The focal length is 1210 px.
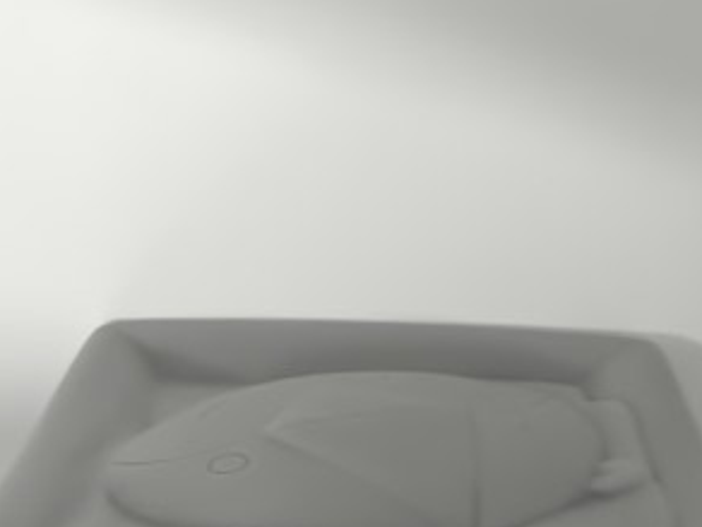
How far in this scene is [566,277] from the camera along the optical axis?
0.116m

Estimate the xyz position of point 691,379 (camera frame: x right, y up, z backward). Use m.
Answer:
(0.033, -0.011, -0.118)

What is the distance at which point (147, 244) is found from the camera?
117 millimetres

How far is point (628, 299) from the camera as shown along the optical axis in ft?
0.383

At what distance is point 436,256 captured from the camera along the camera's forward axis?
0.116 meters

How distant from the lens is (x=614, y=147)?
113 millimetres

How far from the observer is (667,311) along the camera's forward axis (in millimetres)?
117

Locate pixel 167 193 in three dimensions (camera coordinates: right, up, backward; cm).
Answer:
(-1.7, 0.7, -11.6)

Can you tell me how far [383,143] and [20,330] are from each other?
0.040 meters

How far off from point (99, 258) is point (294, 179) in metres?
0.020

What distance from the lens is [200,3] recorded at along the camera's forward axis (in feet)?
0.364

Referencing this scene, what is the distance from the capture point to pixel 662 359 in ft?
0.381

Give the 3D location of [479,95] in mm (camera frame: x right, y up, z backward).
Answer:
(12, 15, -112)

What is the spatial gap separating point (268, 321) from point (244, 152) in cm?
1.6

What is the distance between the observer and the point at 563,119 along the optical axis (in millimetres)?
112
